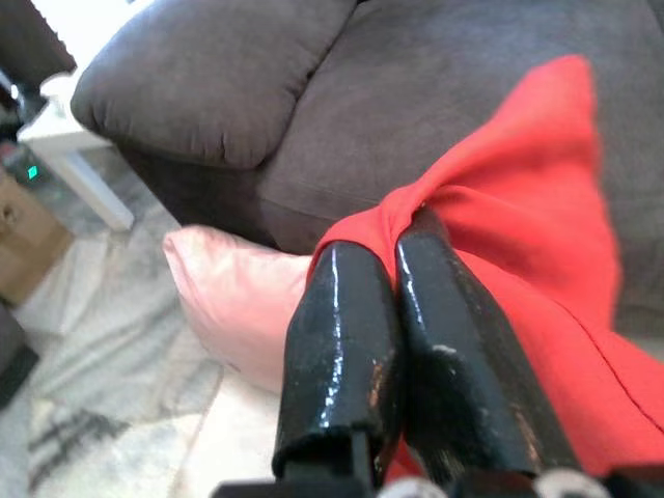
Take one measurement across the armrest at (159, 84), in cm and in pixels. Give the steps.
Real size: about 27.6 cm
Endpoints: (78, 84), (305, 84)
Size in pixels = 305 - 78 = 227 px
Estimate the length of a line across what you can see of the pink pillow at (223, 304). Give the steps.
Real size: about 18.0 cm
Endpoints: (212, 353), (240, 237)
Size in pixels = sqrt((240 - 212)^2 + (353 - 237)^2) = 119 px
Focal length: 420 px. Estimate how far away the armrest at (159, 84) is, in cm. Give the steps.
Distance from the camera = focal length * real size / size in pixels = 420 * 27.6 / 227 = 51.1 cm
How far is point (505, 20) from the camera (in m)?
0.589
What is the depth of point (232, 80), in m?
0.486
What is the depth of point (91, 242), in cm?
109.2
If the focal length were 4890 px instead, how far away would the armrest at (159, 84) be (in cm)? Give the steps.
Distance from the camera = focal length * real size / size in pixels = 4890 * 27.6 / 227 = 594.6 cm
